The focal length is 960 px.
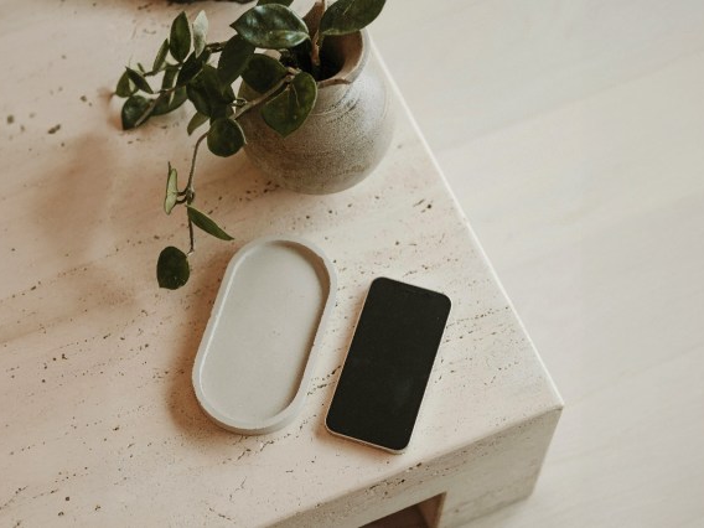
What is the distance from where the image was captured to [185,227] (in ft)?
3.24

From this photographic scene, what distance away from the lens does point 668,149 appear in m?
1.35

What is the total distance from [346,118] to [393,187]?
14cm

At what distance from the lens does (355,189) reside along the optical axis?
3.28 feet

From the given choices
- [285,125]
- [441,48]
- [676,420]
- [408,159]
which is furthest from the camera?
[441,48]

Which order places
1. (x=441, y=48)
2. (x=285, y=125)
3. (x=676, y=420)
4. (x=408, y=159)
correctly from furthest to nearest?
1. (x=441, y=48)
2. (x=676, y=420)
3. (x=408, y=159)
4. (x=285, y=125)

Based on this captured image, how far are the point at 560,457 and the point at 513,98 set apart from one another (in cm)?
52

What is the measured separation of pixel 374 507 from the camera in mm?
919

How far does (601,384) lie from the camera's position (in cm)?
122

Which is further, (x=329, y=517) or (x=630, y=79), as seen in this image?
(x=630, y=79)

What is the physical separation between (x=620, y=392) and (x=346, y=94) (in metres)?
0.58

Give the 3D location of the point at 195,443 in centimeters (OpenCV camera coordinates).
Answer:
(-14, 16, 88)

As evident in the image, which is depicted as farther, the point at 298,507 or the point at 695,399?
the point at 695,399

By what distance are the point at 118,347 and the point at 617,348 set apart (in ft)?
2.11

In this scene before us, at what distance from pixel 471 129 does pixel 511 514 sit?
0.53 m

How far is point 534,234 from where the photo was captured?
1.30m

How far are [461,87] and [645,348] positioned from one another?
1.49 feet

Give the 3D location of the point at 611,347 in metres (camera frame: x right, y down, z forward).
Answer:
(0.33, 0.11, 1.24)

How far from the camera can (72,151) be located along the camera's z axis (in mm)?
1041

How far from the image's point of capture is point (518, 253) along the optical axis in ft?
4.22

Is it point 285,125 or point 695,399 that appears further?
point 695,399

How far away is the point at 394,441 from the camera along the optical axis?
0.86m

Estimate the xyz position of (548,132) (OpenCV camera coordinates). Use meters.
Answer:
(0.28, -0.19, 1.36)
